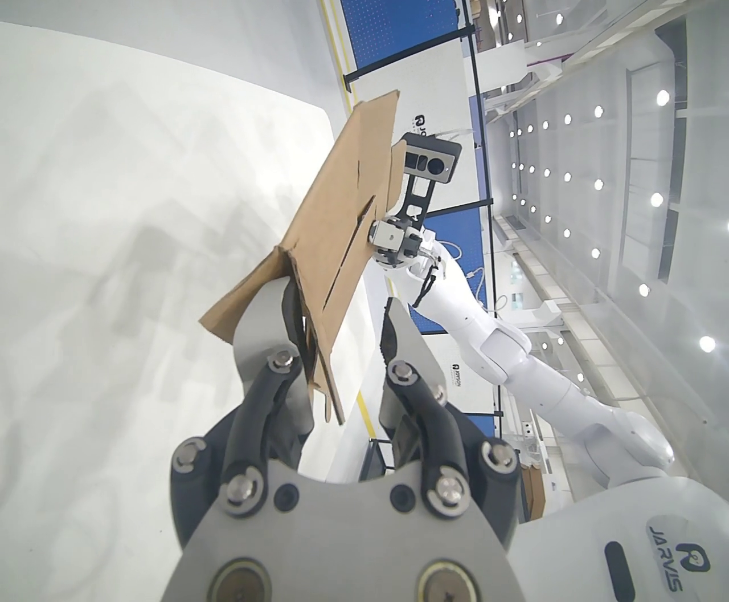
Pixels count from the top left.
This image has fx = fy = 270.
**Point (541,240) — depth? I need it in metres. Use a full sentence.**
Point (541,240) appears at a camera distance of 5.636 metres.

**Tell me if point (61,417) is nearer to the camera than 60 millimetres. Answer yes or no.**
No.

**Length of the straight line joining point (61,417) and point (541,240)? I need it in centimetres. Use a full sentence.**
Point (61,417) and point (541,240) sit about 710.2 centimetres from each other.

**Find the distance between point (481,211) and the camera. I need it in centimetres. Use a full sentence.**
Measured from the camera, point (481,211) is 277.1 centimetres away.

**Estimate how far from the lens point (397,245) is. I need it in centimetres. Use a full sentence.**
Measured from the camera, point (397,245) is 26.2 centimetres away.

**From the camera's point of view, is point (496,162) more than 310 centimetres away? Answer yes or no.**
Yes.

